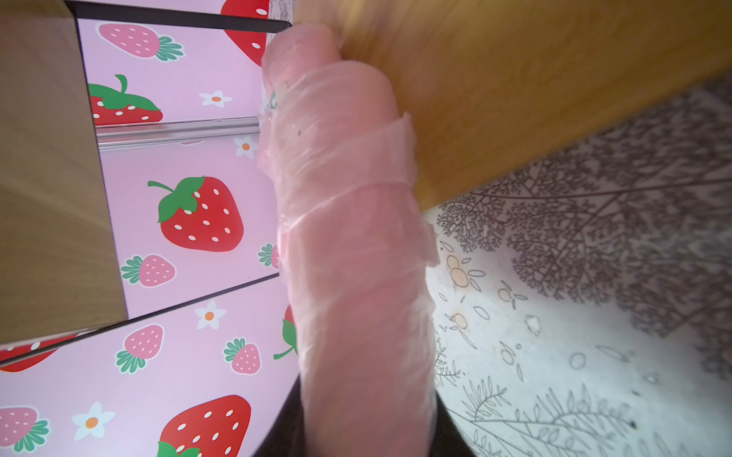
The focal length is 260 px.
Where along the depth axis is the point at [230, 106], counting from the camera (millimeters)? Roughly is fine. Reply in plain English. The camera is 589 millimetres from the point at [230, 106].
how far away is the point at [630, 226] from the camera in this shot
(Unit: millimeters) Roughly is fine. Reply in plain English. It's about 70 millimetres away.
Which is more close to camera, the point at [70, 121] or the point at [565, 327]? Reply in plain English. It looks like the point at [565, 327] is nearer.
Quick sanity check: the point at [650, 118] more than 140 millimetres out from the camera? no
Where along the depth axis is the point at [249, 357], counting from the camera (millimeters)? Roughly is fine. Reply in plain English. The depth is 630 millimetres.
Can you estimate how far the point at [565, 327] is from the point at [226, 403] (millimeters)? Roughly is fine. Reply in plain English. Roughly 734 millimetres in a straight line.
